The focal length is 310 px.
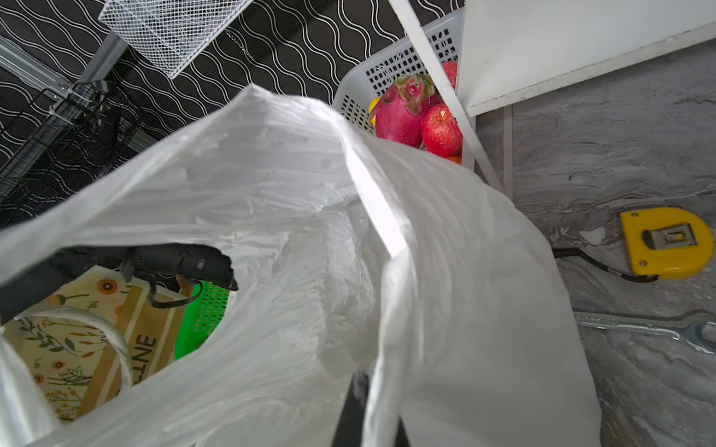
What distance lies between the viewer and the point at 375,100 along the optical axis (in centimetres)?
57.6

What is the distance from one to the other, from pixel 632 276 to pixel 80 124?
38.26 inches

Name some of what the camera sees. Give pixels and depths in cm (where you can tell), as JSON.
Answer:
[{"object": "white plastic bag", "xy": [278, 192]}, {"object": "wrench", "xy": [660, 325], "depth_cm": 24.8}, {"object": "yellow tape measure", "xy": [665, 241], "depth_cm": 25.1}]

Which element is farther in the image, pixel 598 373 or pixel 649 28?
pixel 598 373

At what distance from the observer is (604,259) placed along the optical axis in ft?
0.96

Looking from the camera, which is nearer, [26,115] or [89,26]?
[89,26]

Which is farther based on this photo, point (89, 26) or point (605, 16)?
point (89, 26)

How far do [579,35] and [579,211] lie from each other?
0.17 meters

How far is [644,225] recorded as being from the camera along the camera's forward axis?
0.27 metres

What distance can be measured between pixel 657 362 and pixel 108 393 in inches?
25.83

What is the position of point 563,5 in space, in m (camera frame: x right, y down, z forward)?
(0.174, -0.174, 0.248)

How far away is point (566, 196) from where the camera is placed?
0.34m

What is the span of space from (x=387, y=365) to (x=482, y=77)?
0.27 metres

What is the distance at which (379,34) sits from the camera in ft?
1.72

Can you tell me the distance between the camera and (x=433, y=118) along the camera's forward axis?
1.210 feet

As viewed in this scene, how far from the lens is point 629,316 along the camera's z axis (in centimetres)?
26.2

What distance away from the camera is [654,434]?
0.745ft

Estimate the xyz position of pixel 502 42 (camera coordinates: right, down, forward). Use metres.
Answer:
(0.134, -0.157, 0.274)
